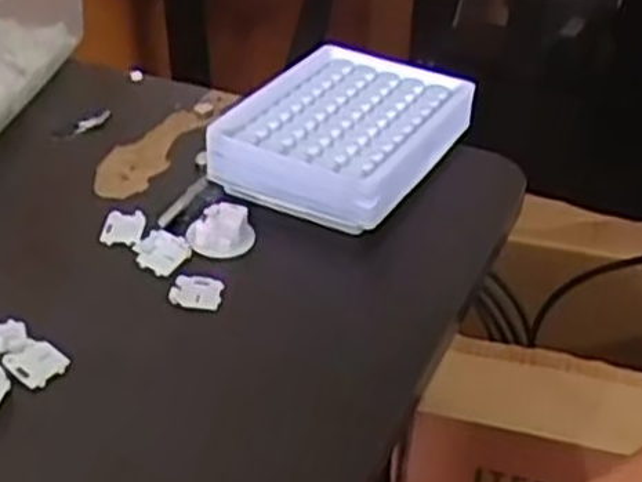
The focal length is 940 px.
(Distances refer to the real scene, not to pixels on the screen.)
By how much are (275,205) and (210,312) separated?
85mm

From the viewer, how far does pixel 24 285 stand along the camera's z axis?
1.408 feet

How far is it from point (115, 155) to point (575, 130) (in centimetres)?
64.5

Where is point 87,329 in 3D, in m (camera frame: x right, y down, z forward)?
(-0.100, 0.038, 0.403)

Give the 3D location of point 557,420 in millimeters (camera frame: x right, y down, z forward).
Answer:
(148, 113, 592)

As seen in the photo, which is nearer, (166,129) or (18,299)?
(18,299)

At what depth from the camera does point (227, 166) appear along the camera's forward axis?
0.486m

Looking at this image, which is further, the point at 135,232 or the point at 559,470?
the point at 559,470

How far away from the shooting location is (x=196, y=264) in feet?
1.466

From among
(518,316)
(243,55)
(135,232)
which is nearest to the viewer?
(135,232)

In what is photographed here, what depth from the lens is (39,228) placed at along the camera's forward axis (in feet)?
1.526

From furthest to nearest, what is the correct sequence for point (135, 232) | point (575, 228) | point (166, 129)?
point (575, 228) → point (166, 129) → point (135, 232)

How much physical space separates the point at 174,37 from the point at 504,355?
481 millimetres

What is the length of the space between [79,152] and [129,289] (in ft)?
0.456

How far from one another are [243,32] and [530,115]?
1.352ft

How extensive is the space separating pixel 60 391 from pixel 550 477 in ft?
1.120

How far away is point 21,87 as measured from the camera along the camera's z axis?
1.830ft

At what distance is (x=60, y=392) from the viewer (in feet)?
1.265

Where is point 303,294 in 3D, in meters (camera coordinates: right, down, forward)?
(-0.009, 0.026, 0.447)

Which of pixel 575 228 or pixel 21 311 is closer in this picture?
pixel 21 311

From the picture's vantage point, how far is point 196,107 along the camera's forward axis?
1.875ft

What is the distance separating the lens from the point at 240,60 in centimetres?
129.8

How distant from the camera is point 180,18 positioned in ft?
3.035
